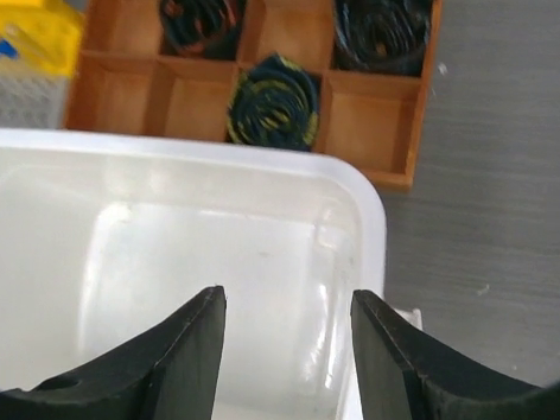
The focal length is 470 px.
depth of pixel (88, 119)	0.50 meters
pixel (52, 242) z-depth	0.45 meters
larger camera distance pixel (128, 272) or pixel (286, 186)	pixel (128, 272)
estimated depth of pixel (51, 8)	0.46 meters
pixel (131, 88) distance to camera	0.51 meters
pixel (307, 237) camera depth	0.45 meters
est. distance pixel (307, 237) to pixel (128, 272)	0.19 meters
